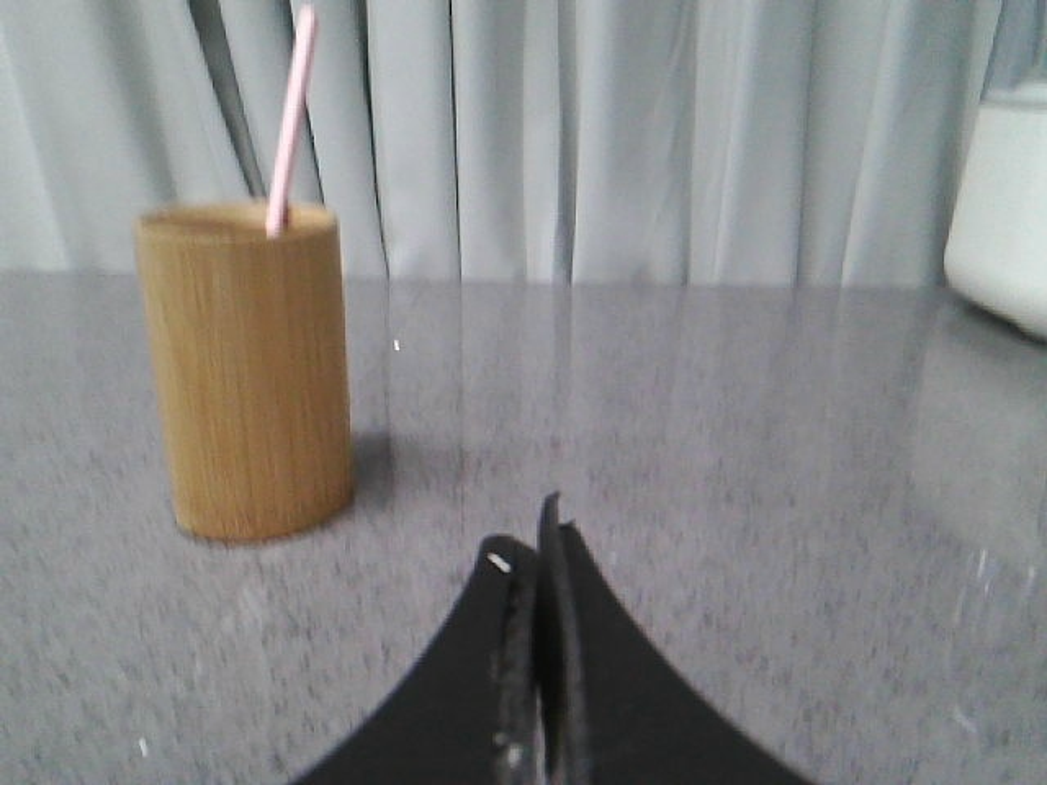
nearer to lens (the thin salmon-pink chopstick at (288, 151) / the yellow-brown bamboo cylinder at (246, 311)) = yellow-brown bamboo cylinder
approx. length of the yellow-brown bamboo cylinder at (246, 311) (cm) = 15.2
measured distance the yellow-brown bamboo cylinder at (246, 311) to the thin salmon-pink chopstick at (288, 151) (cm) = 10.0
